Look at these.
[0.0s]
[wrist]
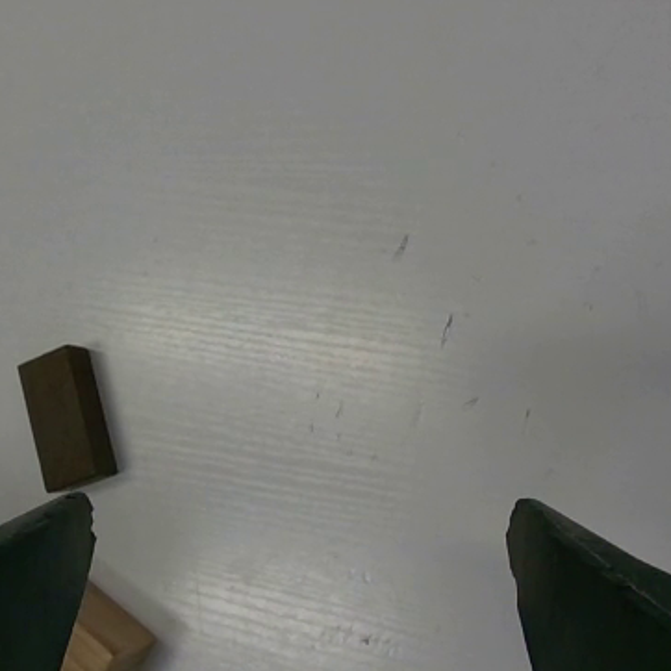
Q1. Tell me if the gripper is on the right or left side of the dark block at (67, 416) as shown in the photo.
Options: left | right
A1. right

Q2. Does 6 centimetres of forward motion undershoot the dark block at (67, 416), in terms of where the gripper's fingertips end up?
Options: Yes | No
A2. Yes

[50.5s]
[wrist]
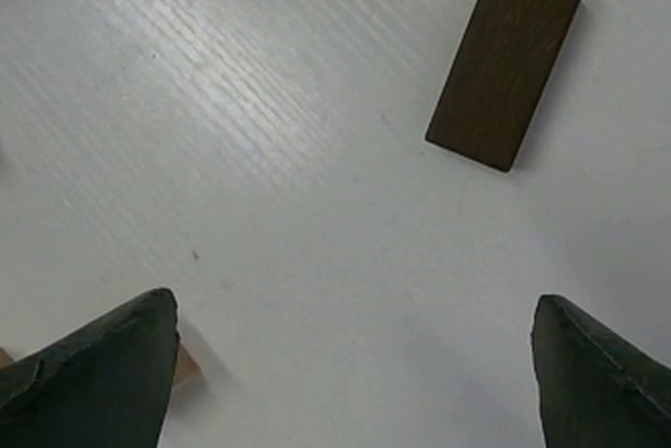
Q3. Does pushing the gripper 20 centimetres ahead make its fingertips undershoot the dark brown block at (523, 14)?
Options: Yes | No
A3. No

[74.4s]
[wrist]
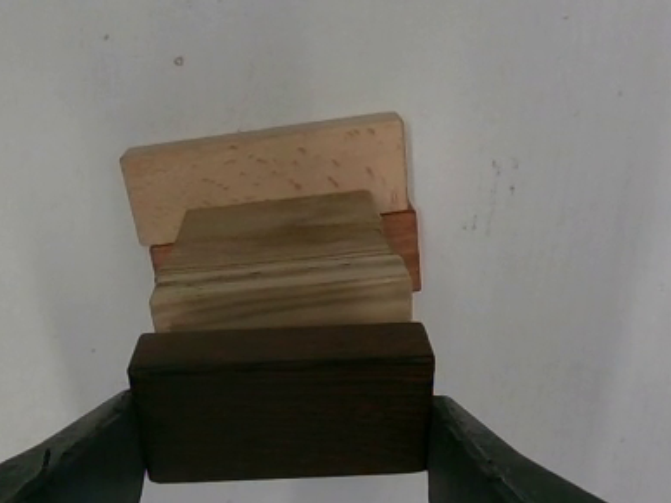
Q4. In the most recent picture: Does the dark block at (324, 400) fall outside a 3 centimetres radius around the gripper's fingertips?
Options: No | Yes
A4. No

